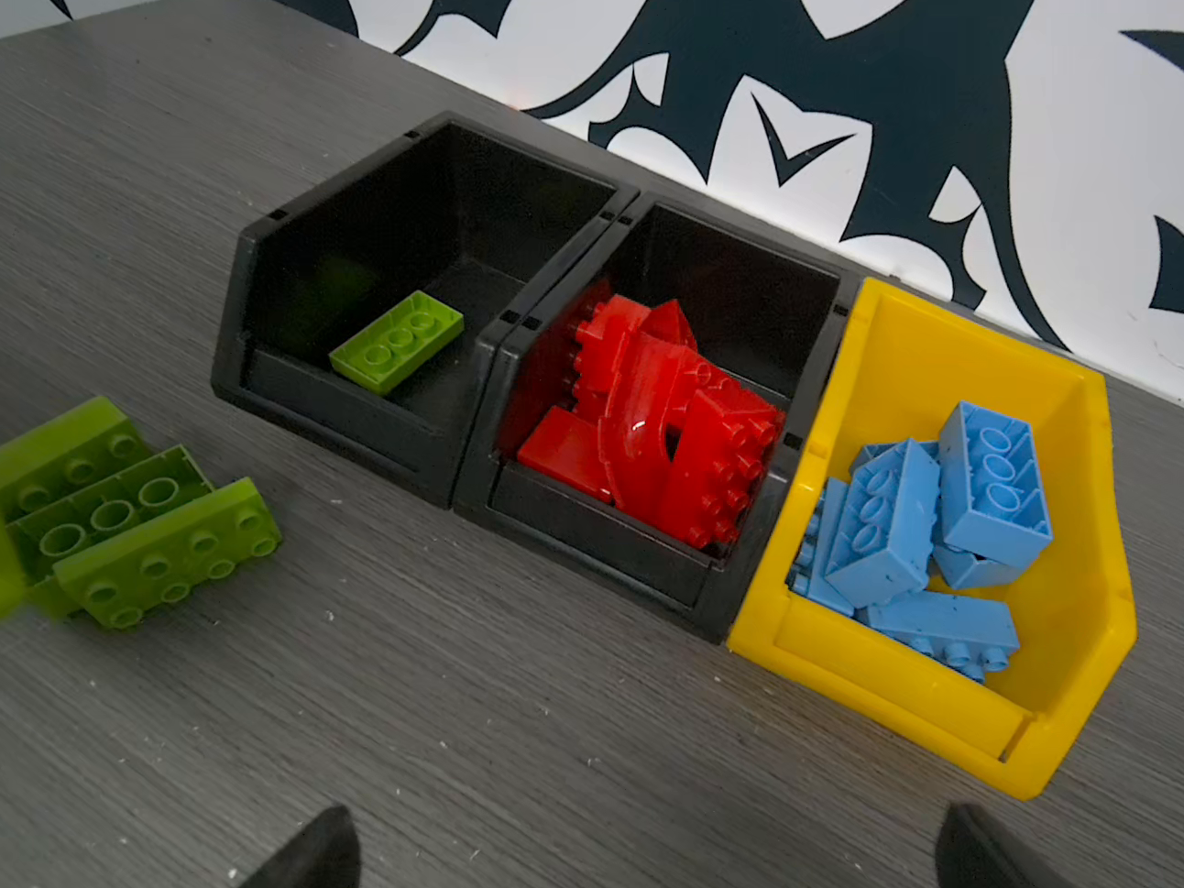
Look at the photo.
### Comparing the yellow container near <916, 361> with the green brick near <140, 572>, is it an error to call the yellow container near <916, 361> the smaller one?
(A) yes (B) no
(A)

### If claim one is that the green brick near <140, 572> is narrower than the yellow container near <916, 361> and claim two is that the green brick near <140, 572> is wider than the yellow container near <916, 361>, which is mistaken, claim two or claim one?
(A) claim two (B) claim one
(A)

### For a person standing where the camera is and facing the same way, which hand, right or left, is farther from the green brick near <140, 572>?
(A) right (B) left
(A)

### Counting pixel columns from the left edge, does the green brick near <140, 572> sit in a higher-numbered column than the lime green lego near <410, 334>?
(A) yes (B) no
(B)

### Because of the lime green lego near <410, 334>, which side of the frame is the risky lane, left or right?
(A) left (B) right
(A)

